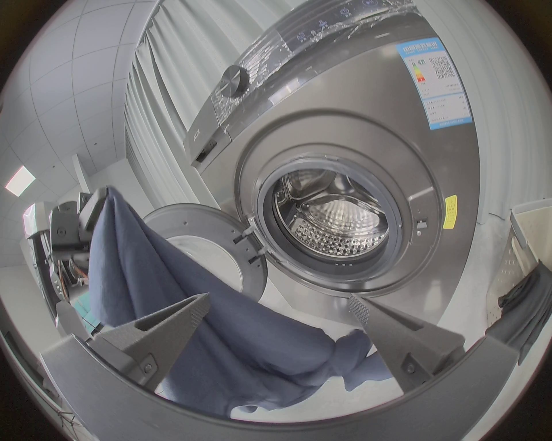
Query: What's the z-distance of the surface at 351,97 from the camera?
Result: approx. 14.4 centimetres
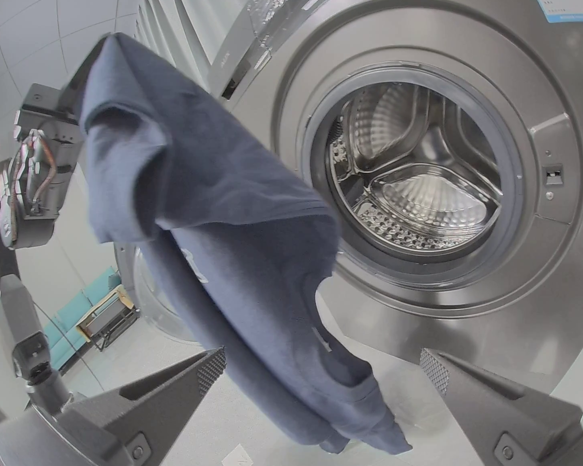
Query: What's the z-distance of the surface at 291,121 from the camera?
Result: approx. 32.9 centimetres
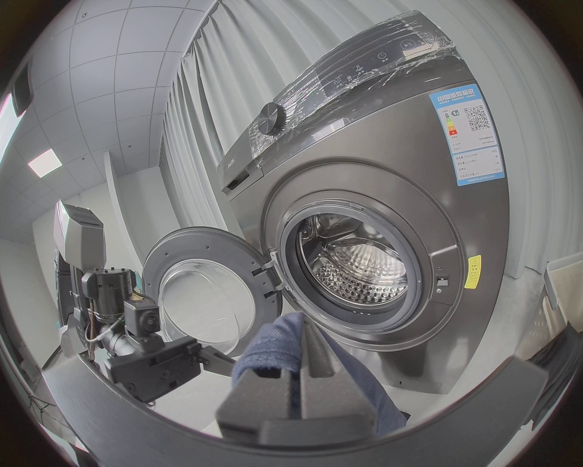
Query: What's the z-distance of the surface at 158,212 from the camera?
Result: approx. 326.6 centimetres
